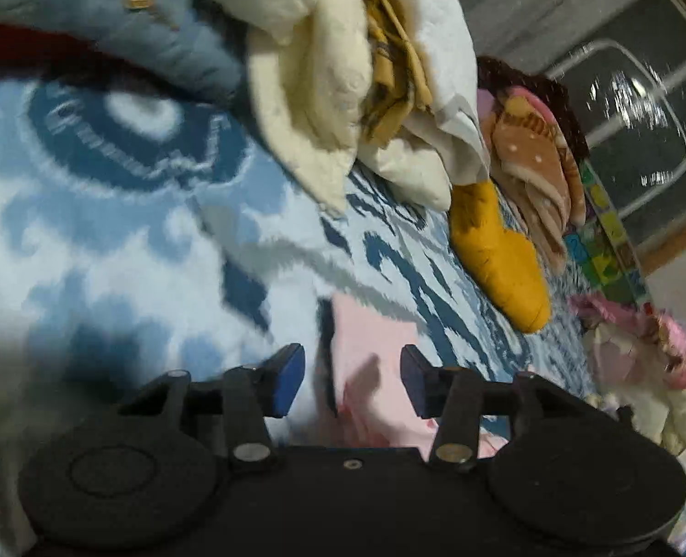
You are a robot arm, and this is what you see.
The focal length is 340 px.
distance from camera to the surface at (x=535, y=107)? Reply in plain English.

Along the camera's viewing axis, the surface at (x=535, y=107) is 889 mm out.

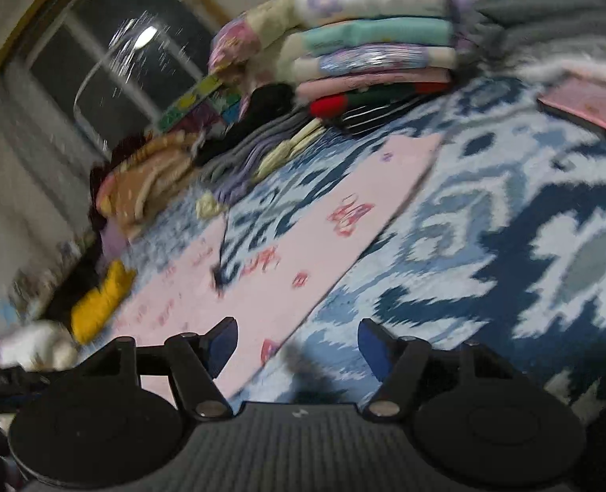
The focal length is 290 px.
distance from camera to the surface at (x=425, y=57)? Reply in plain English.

Along the camera's viewing axis, the surface at (x=425, y=57) is 261 mm out.

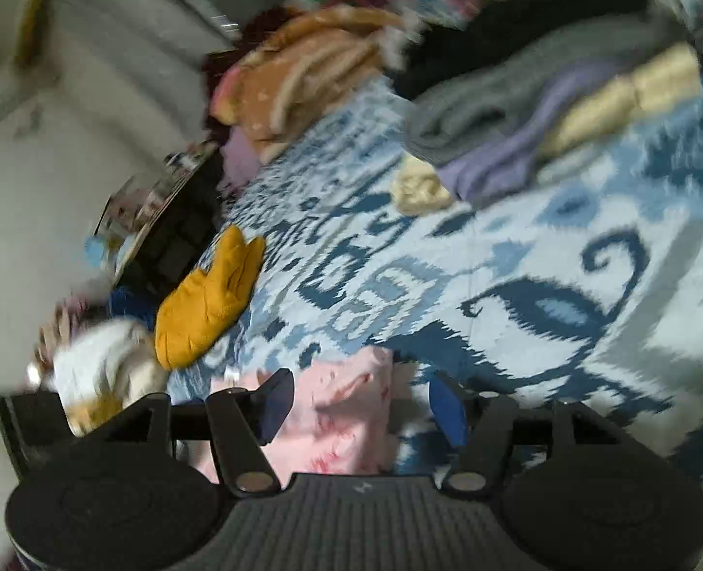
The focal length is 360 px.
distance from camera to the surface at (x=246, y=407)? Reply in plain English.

Along the camera's viewing axis, the surface at (x=246, y=407) is 97 mm out.

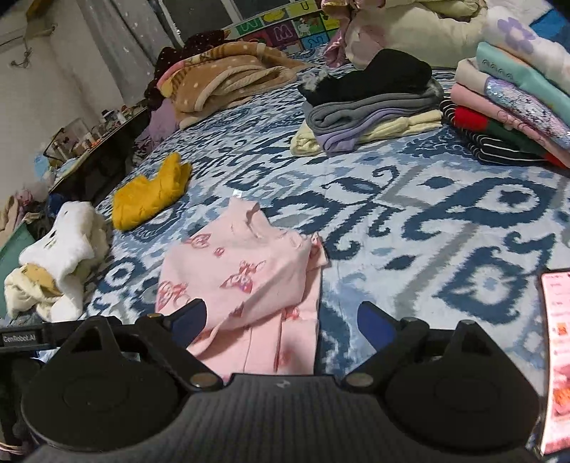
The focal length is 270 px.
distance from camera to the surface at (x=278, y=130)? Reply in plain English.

Along the camera's viewing axis, the surface at (x=278, y=130) is 588 mm out.

